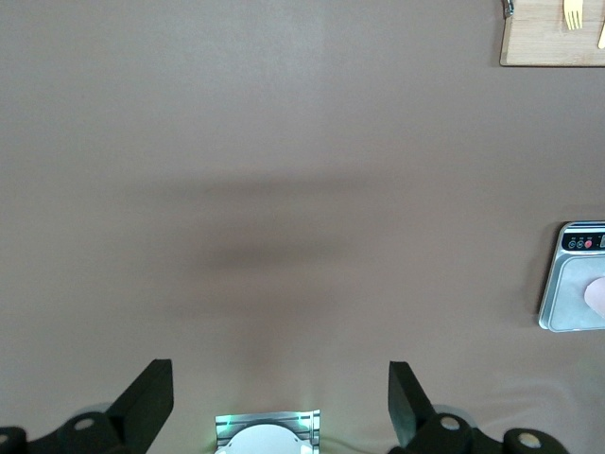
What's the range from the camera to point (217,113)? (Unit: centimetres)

The depth is 49.8 centimetres.

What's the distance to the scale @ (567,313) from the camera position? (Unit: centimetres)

62.9 centimetres or so.

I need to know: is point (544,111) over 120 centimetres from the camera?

No

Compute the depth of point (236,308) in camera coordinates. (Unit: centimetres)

59.6 centimetres from the camera.

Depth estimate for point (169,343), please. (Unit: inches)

Approximately 23.8 inches.

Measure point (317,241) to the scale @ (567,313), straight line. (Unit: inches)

approx 18.0 inches

